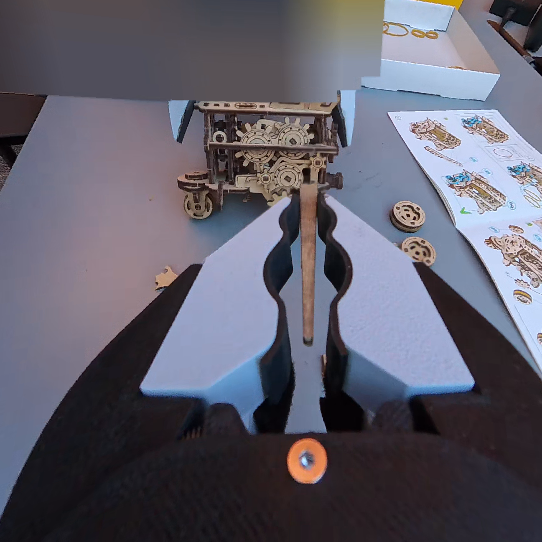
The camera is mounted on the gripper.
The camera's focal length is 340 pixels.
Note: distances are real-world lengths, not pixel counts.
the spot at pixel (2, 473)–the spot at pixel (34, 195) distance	16.8 cm.
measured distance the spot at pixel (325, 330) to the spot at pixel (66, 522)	17.0 cm.
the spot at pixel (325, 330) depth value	21.2 cm.
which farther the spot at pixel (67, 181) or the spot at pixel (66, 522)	The spot at pixel (67, 181).
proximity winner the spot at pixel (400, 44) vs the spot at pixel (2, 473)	The spot at pixel (2, 473).
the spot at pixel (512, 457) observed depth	5.4 cm.
